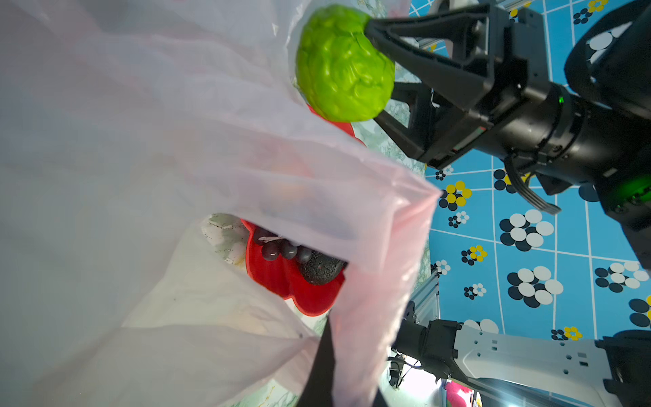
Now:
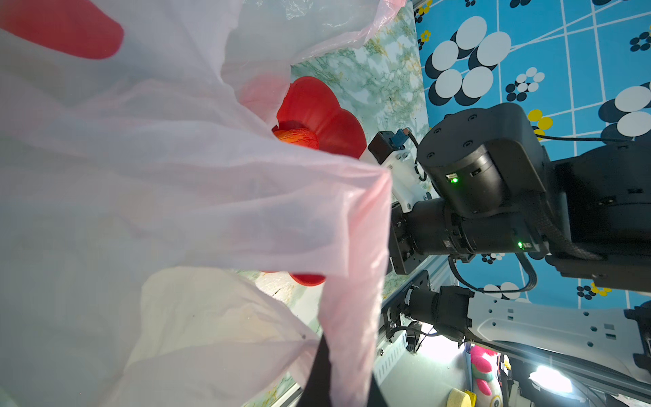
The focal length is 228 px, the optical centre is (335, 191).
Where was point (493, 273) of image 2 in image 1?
[473, 310]
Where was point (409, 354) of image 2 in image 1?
[391, 389]
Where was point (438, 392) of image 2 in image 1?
out of view
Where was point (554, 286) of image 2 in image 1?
[530, 326]
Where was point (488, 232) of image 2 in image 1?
moved
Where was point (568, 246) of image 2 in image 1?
moved
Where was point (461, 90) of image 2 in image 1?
hidden
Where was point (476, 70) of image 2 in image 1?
hidden
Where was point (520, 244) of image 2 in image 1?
moved
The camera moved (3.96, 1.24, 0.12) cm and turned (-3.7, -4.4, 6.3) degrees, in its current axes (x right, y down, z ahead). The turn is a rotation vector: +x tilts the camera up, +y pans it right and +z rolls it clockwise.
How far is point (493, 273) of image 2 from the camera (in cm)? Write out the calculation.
In image 1: (473, 310)
Lens distortion: small, but non-square pixels can throw off triangulation
Depth by eye ≈ 70.1 cm
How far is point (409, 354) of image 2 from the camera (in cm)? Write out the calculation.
In image 1: (391, 389)
Lens distortion: small, but non-square pixels can throw off triangulation
Depth by eye ≈ 52.7 cm
